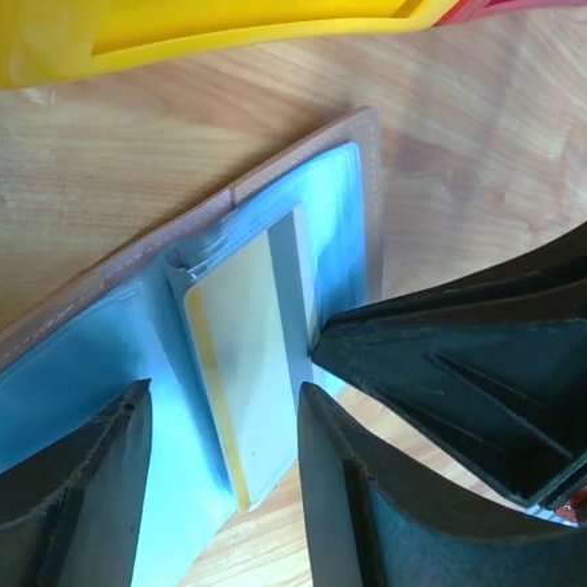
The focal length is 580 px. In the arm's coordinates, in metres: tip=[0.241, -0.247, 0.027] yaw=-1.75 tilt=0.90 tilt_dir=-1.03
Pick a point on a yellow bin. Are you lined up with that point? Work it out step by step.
Yellow bin: pixel (46, 40)
Spot straight below the gripper: (184, 374)
Error right in the picture: about -0.052 m
Error up in the picture: about 0.077 m
Picture right, in the arm's axes = (cos(yaw), sin(yaw)) = (cos(-1.75), sin(-1.75)) = (-0.178, -0.984)
Picture up, in the arm's axes = (-sin(yaw), cos(yaw)) = (0.984, -0.178)
Move = error right * picture right + error up * picture up = -0.052 * (-0.178, -0.984) + 0.077 * (0.984, -0.178) = (0.085, 0.037) m
Goal = tip + move = (0.241, -0.247) + (0.085, 0.037) = (0.326, -0.210) m
Length of the move = sqrt(0.085^2 + 0.037^2) = 0.093 m
Lined up (within 0.02 m)? 0.093 >= 0.02, so no
